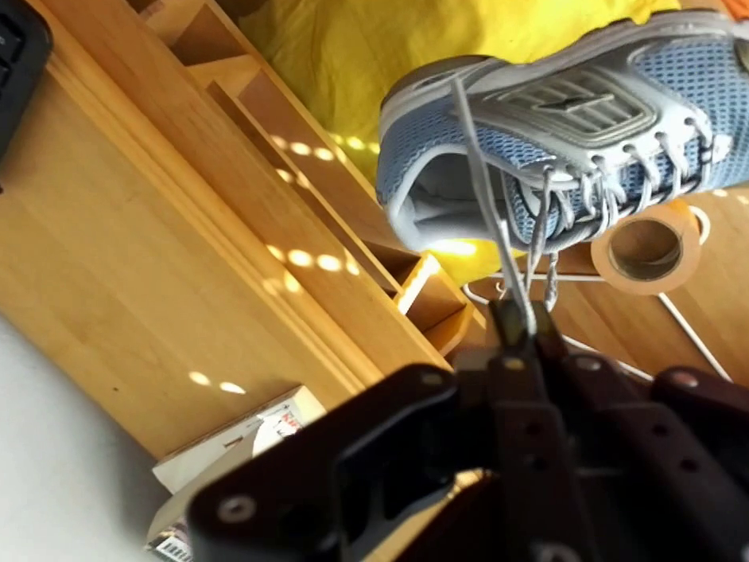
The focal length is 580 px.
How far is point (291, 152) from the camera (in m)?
0.611
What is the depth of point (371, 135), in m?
0.639
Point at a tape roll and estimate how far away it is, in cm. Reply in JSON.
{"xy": [645, 254], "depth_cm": 71.1}
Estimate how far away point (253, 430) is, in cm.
41.9
